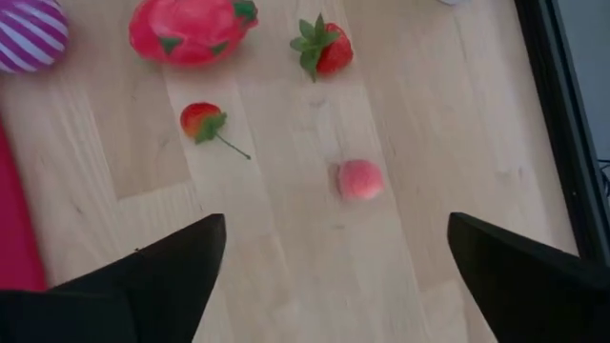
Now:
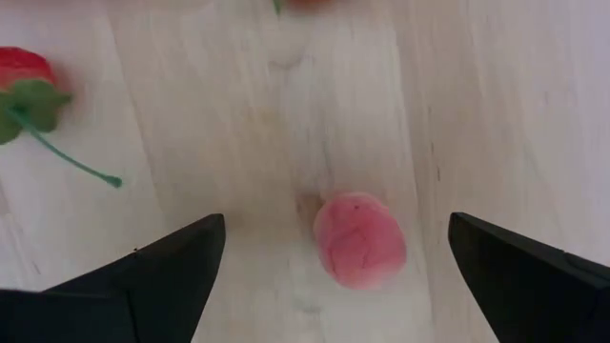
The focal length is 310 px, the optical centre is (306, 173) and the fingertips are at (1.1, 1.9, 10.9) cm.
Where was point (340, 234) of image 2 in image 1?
[353, 174]
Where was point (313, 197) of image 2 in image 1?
[335, 165]
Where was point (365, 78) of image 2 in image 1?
[354, 109]
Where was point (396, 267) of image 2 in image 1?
[380, 185]
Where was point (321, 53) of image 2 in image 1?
[333, 98]
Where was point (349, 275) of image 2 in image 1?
[360, 191]
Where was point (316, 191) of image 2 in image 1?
[336, 162]
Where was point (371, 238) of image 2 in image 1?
[367, 172]
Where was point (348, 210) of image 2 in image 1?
[355, 163]
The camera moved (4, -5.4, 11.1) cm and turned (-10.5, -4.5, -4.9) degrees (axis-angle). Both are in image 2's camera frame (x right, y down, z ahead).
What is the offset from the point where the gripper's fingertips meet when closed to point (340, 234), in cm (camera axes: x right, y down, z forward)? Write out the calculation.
Match in image 1: (353, 174)
Lens distortion: small
Corrected for the turn = (353, 174) rotated by (10.5, 4.5, 4.9) degrees = (381, 121)
Disparity in y = 121 - 234 = -113 px
Pixels from centre = 121 - 173 = -52 px
Depth = (focal length * move down - pixels from centre * move ahead) / disparity = (310 * (-5.4) - (-52) * 11.1) / (-113) = (-1674 - (-577.2)) / (-113) = -1096.8 / (-113) = 9.7 cm
Right of the camera = (x - centre x) * depth / focal length = (340 - 306) * 9.7 / 310 = 1.1 cm
Down from the camera = (y - centre y) * depth / focal length = (234 - 173) * 9.7 / 310 = 1.9 cm
Offset = (right, down, depth) - fingertips = (1.1, 1.9, 9.7) - (1.1, 1.9, 10.9) = (0.0, 0.0, -1.2) cm
Is that point where the fingertips would close? yes
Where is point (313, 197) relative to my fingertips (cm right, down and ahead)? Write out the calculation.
Match in image 1: (335, 165)
Lens distortion: small
Corrected for the turn = (335, 165) rotated by (10.5, 4.5, 4.9) degrees = (364, 111)
Disparity in y = 111 - 197 = -86 px
Pixels from centre = 111 - 173 = -62 px
Depth = (focal length * move down - pixels from centre * move ahead) / disparity = (310 * (-5.4) - (-62) * 11.1) / (-86) = (-1674 - (-688.2)) / (-86) = -985.8 / (-86) = 11.5 cm
Right of the camera = (x - centre x) * depth / focal length = (313 - 306) * 11.5 / 310 = 0.3 cm
Down from the camera = (y - centre y) * depth / focal length = (197 - 173) * 11.5 / 310 = 0.9 cm
Offset = (right, down, depth) - fingertips = (0.3, 0.9, 11.5) - (1.1, 1.9, 10.9) = (-0.8, -1.0, 0.6) cm
Is that point where the fingertips would close? maybe
